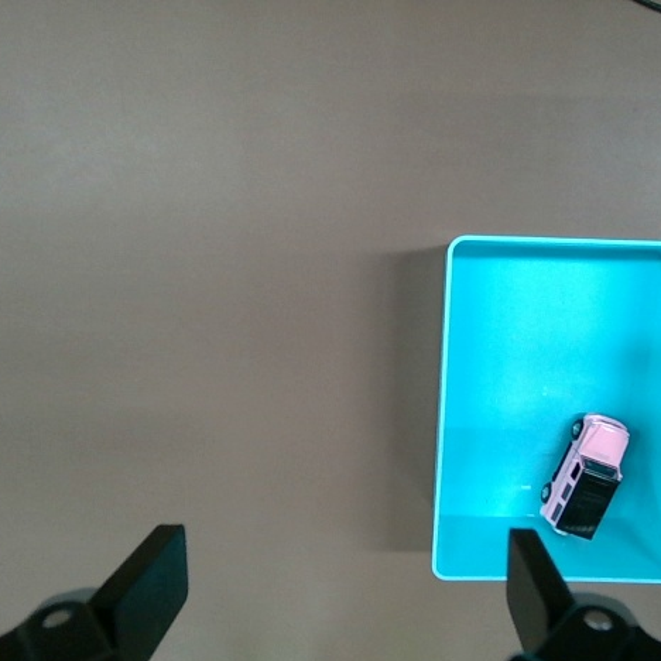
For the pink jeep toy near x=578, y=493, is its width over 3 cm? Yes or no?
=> Yes
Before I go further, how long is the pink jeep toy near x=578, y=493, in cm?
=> Around 11.9 cm
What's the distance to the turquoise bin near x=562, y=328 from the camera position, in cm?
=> Around 53.8 cm
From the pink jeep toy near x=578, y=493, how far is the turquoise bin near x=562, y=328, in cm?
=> Around 16.0 cm
